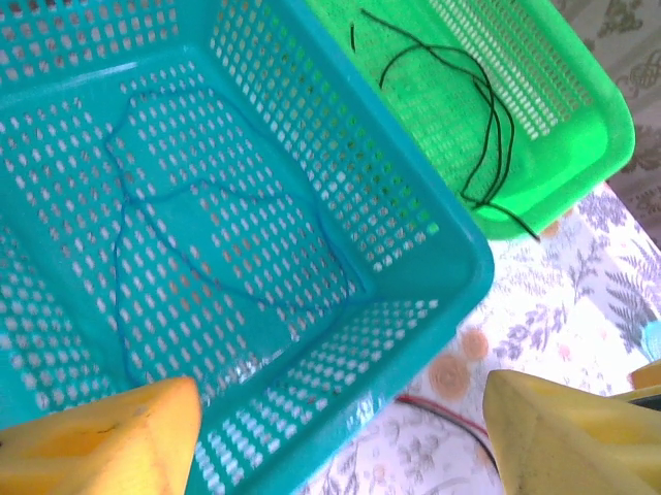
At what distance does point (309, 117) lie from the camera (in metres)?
0.31

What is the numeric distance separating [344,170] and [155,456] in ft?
0.85

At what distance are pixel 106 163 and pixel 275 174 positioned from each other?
0.13 metres

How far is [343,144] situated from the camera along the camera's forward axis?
0.984ft

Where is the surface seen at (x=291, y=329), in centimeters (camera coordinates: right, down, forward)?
(-3.2, 6.2, 30.8)

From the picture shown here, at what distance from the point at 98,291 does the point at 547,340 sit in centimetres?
39.0

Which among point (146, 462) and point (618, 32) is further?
point (618, 32)

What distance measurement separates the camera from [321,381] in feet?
0.79

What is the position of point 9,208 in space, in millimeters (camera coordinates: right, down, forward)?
(-218, -27, 268)

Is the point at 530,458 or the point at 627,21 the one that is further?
the point at 627,21

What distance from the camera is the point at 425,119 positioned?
42.6 cm

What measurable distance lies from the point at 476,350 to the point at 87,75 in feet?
1.31

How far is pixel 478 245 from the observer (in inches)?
10.20

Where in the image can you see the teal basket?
(454, 278)

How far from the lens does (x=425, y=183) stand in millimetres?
267

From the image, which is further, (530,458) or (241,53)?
(241,53)

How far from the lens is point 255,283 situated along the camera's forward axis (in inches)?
12.23

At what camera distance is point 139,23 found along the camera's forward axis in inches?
12.54
